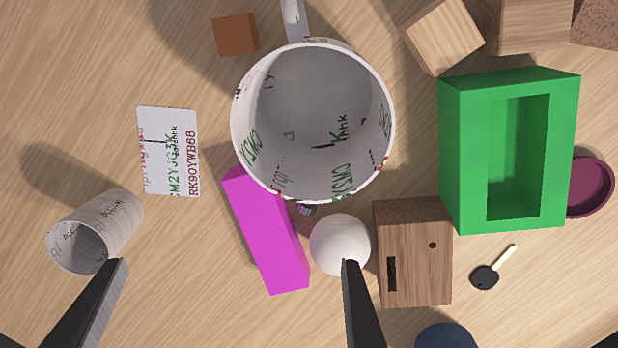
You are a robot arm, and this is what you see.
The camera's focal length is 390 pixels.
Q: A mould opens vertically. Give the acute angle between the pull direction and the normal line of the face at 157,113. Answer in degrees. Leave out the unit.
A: 0
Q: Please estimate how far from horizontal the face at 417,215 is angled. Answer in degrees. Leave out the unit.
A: 90
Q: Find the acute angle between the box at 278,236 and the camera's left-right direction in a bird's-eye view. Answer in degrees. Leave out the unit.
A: 72
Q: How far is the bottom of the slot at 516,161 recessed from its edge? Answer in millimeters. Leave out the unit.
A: 29
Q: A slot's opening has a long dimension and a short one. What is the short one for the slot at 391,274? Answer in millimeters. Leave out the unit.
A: 7
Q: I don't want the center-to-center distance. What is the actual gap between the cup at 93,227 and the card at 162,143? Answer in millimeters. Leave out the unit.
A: 11
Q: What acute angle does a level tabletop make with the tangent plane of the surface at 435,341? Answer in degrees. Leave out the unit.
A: 86
